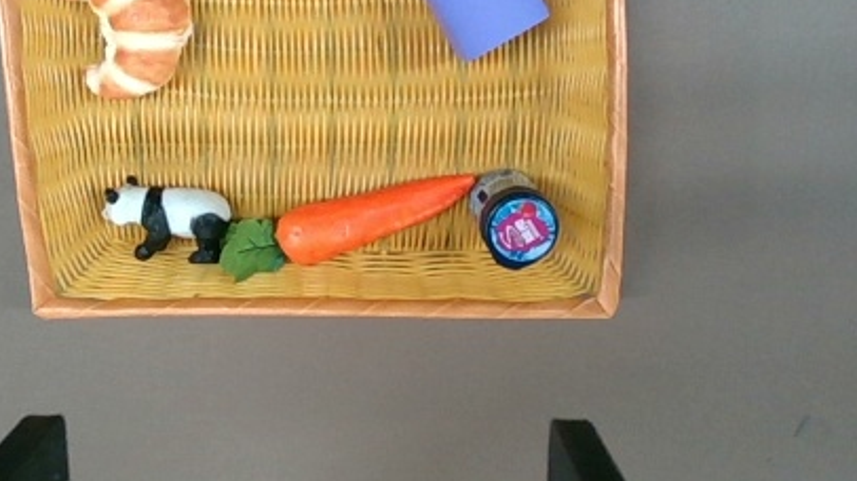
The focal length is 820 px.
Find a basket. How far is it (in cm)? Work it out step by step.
Position in the image: (321, 85)
Opposite edges: (7, 98), (623, 98)
Span in pixels = 623 - 7 = 616 px
True span: about 39.7 cm
Distance = focal length * true span / span in pixels = 820 * 39.7 / 616 = 52.8 cm
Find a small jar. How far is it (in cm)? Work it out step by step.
Position in the image: (518, 222)
Opposite edges: (481, 233), (545, 201)
Span in pixels = sqrt((545 - 481)^2 + (233 - 201)^2) = 72 px
True span: about 4.4 cm
Distance = focal length * true span / span in pixels = 820 * 4.4 / 72 = 50.1 cm
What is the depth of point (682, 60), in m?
0.581
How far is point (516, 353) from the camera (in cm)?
61.2
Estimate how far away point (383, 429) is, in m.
0.621
